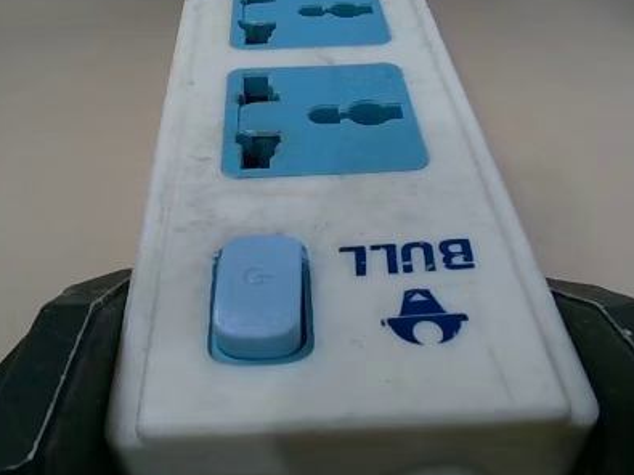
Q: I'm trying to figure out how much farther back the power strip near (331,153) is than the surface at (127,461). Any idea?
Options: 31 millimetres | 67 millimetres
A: 31 millimetres
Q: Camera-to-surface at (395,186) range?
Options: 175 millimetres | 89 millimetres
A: 89 millimetres
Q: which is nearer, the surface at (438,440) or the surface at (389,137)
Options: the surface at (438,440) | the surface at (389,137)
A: the surface at (438,440)
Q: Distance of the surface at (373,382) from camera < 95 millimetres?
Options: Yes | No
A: Yes
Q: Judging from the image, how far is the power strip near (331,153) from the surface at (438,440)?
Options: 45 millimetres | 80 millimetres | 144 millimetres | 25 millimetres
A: 45 millimetres
